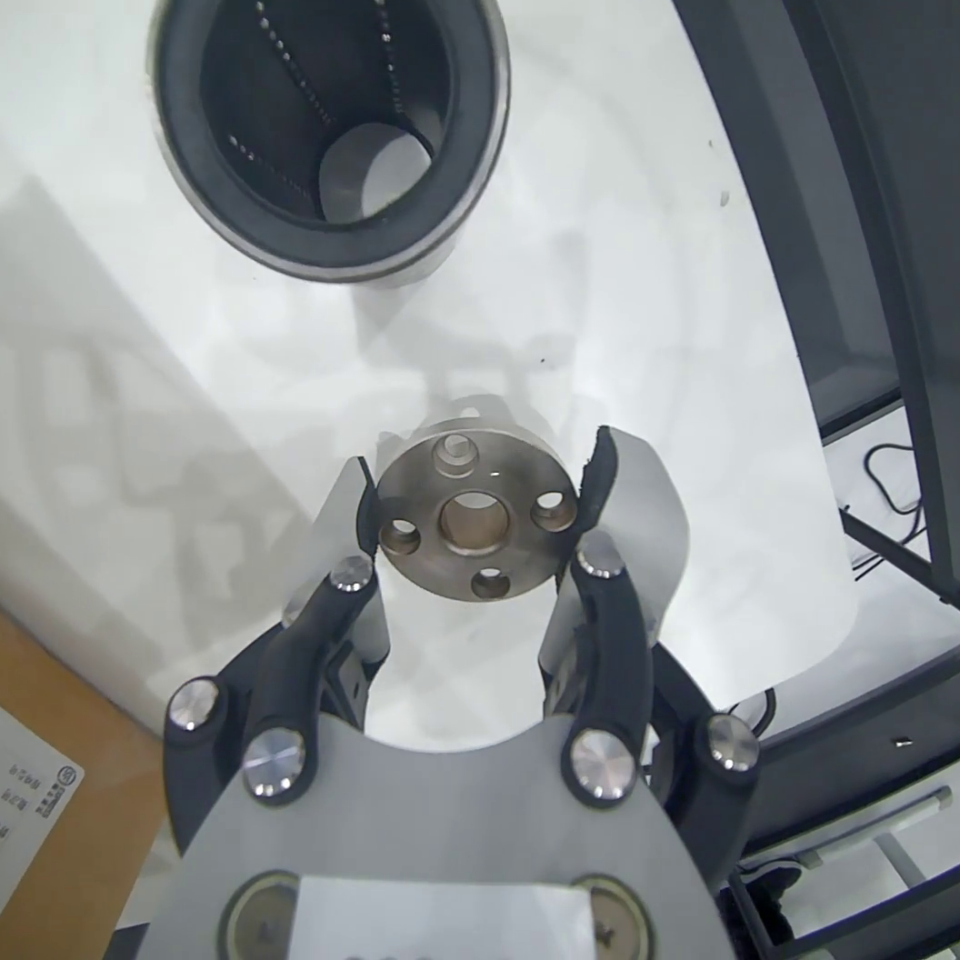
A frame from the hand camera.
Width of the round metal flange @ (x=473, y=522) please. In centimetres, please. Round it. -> That'd be about 5 cm.
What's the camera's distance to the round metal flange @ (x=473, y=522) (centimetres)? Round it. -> The camera is 12 cm from the round metal flange @ (x=473, y=522).
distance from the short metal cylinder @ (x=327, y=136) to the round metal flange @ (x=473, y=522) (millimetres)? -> Somewhere around 110 mm.
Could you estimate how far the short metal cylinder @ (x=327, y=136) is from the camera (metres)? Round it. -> Looks like 0.11 m.
